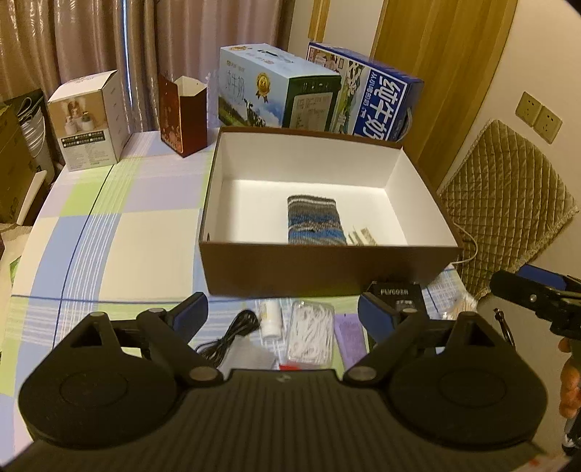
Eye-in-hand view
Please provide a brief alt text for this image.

A black gripper reaches over small items on a table beside an open box.

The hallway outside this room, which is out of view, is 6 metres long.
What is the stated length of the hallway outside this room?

The hallway is stated to be 6 metres long.

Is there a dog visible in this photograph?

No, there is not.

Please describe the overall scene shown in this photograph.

An open box with a white interior and a brown outer side rests on a table with a pastel surface, and a dark patterned item lies inside it. Several small objects are spread in front of the box, near a black gripper at the bottom of the view. Cardboard boxes stand toward the back, and a patterned chair back is visible on the right.

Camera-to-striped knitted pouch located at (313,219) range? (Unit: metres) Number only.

0.434

